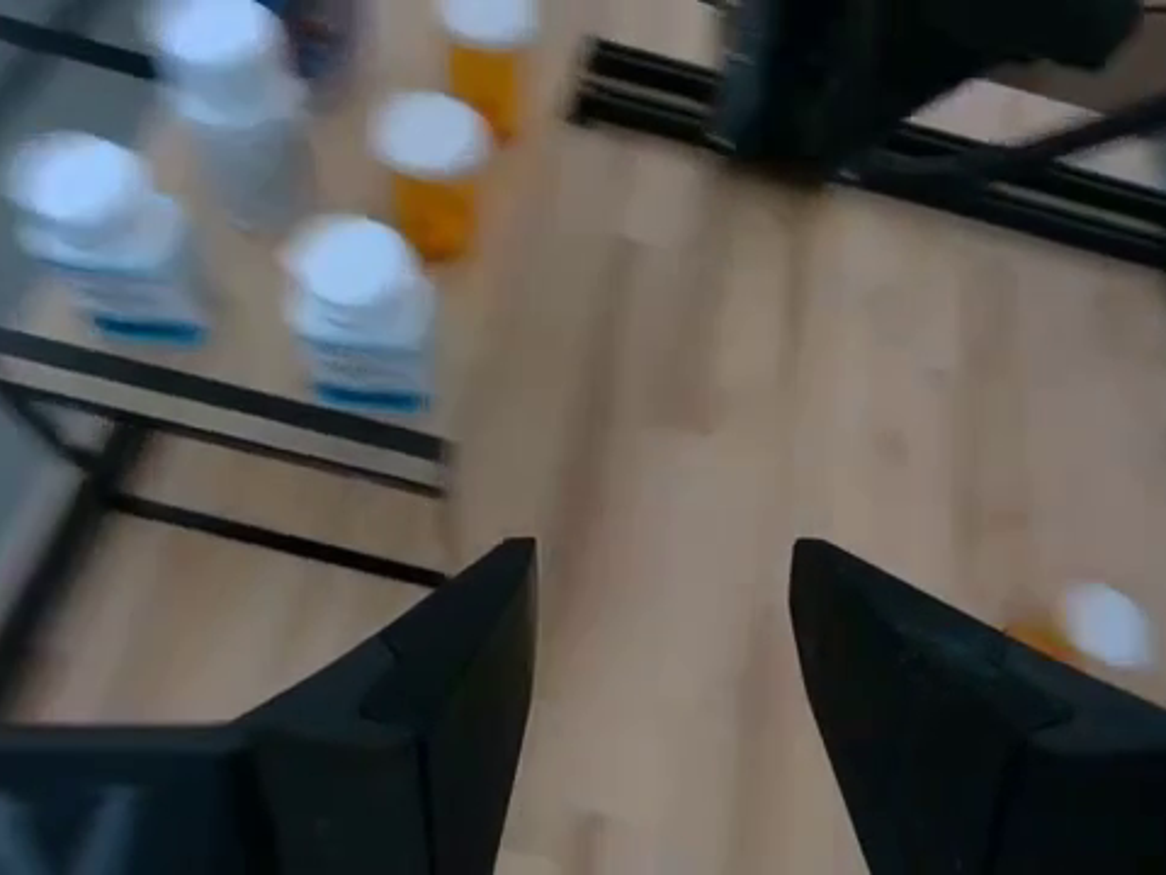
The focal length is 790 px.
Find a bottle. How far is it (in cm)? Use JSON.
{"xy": [105, 229], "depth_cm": 28.0}
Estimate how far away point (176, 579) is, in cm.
44.4
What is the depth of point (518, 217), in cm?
40.5
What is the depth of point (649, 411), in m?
0.54
